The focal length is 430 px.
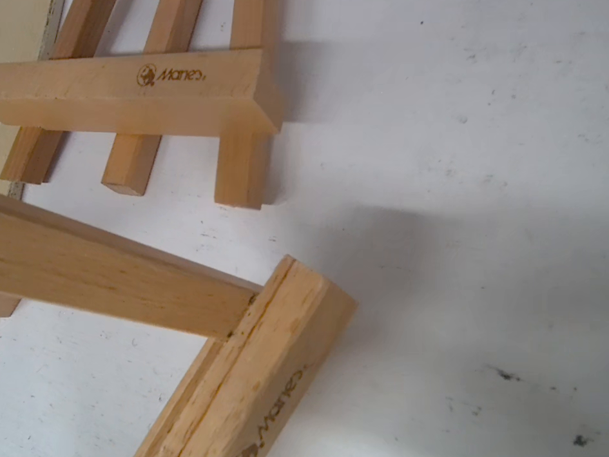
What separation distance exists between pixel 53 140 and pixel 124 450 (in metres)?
0.178

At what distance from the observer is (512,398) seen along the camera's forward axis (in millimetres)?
152

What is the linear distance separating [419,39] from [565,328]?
0.444 feet

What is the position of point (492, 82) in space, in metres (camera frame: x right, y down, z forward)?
(0.080, -0.057, 0.195)

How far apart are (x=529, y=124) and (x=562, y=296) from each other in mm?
68

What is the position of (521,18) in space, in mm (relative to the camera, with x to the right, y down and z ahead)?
(94, -84, 201)

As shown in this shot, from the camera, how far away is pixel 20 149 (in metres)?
0.262

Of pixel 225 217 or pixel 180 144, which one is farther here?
pixel 180 144

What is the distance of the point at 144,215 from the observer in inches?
9.24

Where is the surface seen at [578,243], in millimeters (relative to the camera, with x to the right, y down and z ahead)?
(101, 6, 162)

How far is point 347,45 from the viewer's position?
0.744 ft

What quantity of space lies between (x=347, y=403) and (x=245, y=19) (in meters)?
0.174

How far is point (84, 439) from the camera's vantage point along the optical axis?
0.664 feet

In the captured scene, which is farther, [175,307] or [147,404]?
[147,404]

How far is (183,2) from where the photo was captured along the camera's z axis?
25.8 cm

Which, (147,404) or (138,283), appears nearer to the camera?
(138,283)

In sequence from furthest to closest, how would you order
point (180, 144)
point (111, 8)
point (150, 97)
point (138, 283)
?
point (111, 8), point (180, 144), point (150, 97), point (138, 283)

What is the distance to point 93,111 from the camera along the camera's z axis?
216mm

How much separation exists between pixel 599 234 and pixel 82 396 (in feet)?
0.785

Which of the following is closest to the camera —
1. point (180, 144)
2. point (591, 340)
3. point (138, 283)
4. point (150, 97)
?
point (138, 283)

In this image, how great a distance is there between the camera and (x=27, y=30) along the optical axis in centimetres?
31.9

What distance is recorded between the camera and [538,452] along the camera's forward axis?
0.470 feet

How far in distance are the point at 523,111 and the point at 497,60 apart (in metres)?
0.026
